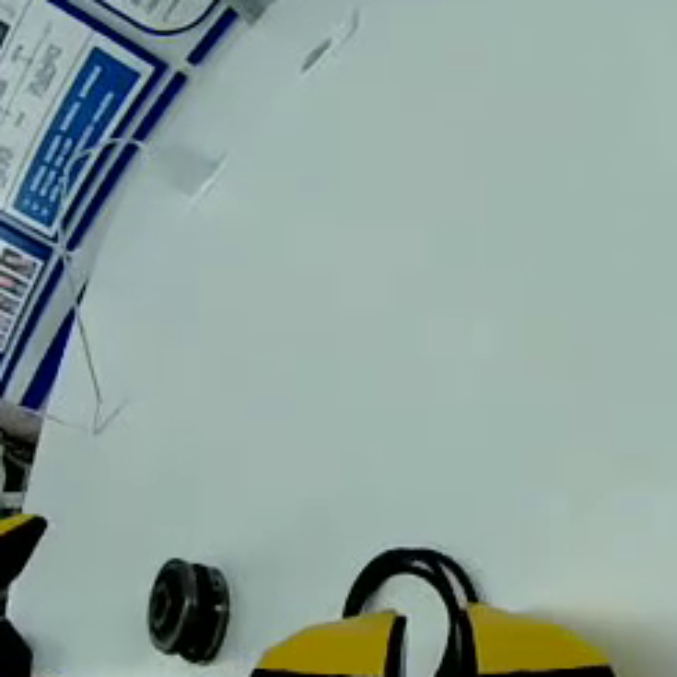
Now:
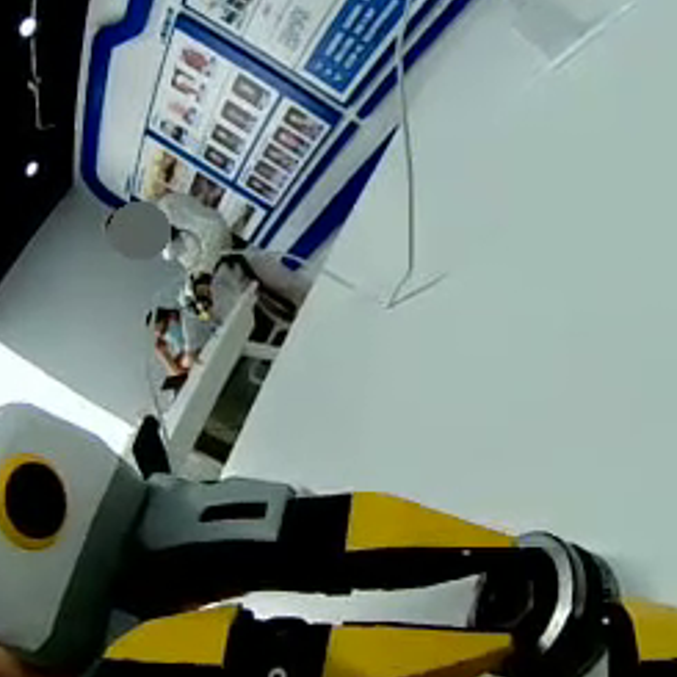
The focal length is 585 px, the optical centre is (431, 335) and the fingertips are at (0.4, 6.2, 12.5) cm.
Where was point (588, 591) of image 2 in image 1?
[199, 590]
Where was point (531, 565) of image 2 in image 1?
[169, 582]
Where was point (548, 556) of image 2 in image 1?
[177, 574]
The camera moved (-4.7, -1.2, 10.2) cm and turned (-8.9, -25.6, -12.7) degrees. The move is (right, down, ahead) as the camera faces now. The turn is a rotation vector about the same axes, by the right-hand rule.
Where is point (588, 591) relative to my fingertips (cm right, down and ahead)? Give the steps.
Same point in image 1: (199, 590)
Lens distortion: too large to triangulate
Depth by eye ≈ 12.9 cm
Right of the camera ≈ 3.8 cm
Down from the camera ≈ 6.2 cm
Offset = (right, down, depth) − fingertips = (3.8, 6.2, 12.9) − (0.4, 6.2, 12.5) = (3.4, 0.0, 0.4) cm
Is that point where the fingertips would close? maybe
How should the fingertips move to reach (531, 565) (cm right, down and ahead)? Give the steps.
Same point in image 1: (169, 582)
Lens distortion: too large to triangulate
Depth by eye ≈ 14.1 cm
Right of the camera ≈ 2.6 cm
Down from the camera ≈ 5.9 cm
Offset = (right, down, depth) − fingertips = (2.6, 5.9, 14.1) − (0.4, 6.2, 12.5) = (2.2, -0.3, 1.6) cm
Is that point where the fingertips would close? no
